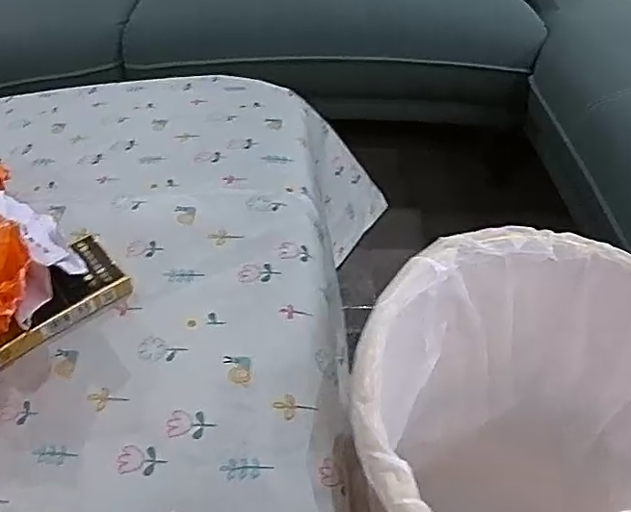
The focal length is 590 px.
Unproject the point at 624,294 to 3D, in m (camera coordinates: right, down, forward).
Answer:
(0.198, 0.019, 0.349)

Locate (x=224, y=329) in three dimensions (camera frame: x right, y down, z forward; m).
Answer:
(-0.049, 0.039, 0.320)

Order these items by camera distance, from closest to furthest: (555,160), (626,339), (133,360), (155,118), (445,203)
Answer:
(133,360) → (626,339) → (155,118) → (555,160) → (445,203)

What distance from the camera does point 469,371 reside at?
40.8 centimetres

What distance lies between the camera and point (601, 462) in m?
0.395

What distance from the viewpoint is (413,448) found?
0.419 meters

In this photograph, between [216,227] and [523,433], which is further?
[523,433]

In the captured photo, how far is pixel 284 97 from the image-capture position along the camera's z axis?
1.739 ft

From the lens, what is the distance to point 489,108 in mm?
1002

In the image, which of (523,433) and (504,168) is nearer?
(523,433)

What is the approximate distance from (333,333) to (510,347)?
5.54 inches

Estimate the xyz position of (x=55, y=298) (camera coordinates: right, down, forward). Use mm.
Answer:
(-149, 20, 319)

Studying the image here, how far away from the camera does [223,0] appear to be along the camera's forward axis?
908mm

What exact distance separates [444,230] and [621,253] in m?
0.744

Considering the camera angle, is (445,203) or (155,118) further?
(445,203)

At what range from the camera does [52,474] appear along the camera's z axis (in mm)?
250

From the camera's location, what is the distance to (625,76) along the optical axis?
0.757 meters

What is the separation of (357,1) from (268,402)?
0.803 m

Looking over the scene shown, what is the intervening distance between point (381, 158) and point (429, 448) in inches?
34.95

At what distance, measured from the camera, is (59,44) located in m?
0.880

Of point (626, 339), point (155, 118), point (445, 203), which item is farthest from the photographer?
point (445, 203)

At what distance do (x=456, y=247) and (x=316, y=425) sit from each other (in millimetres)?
130

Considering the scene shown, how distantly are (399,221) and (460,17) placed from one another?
39.0cm
